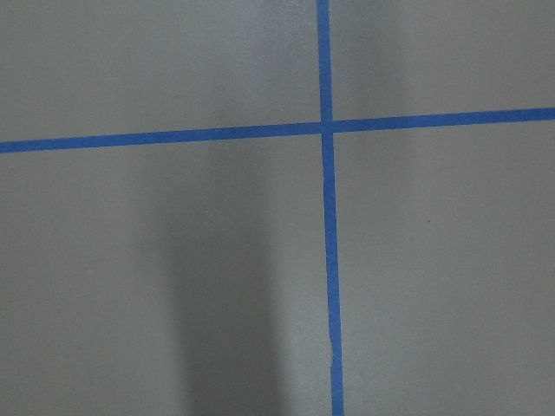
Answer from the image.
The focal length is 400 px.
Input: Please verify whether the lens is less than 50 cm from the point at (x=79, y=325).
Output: yes
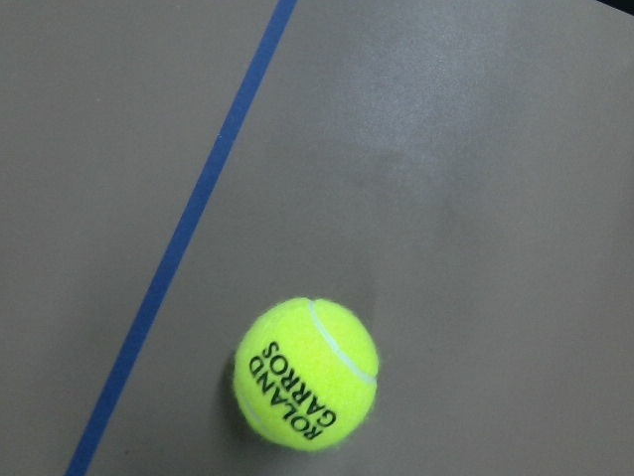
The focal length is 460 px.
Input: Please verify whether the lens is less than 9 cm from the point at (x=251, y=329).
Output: no
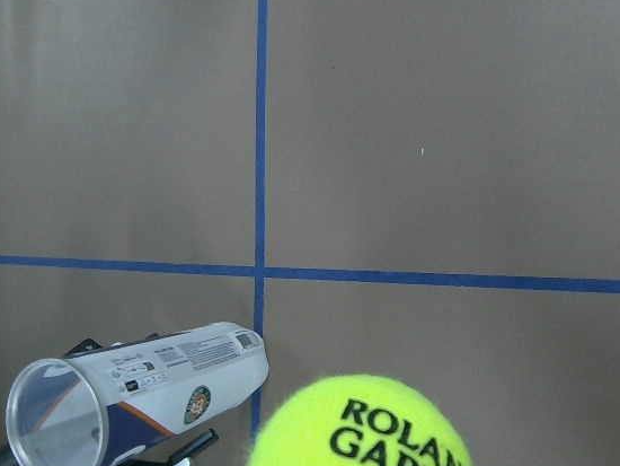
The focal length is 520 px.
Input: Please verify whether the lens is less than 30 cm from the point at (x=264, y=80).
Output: no
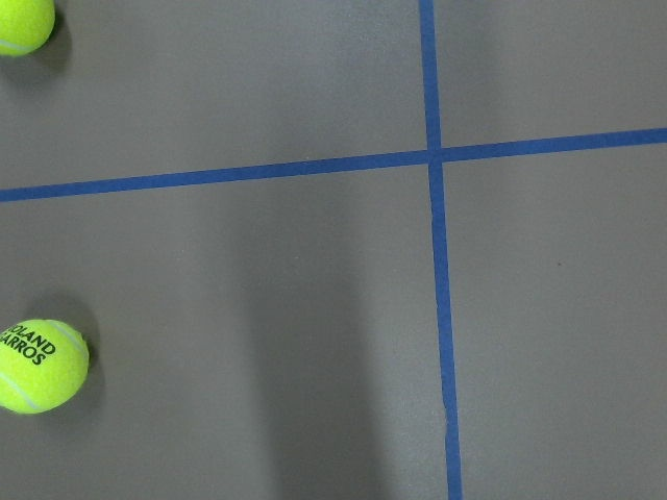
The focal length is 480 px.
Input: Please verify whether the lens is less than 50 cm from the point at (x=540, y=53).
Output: yes
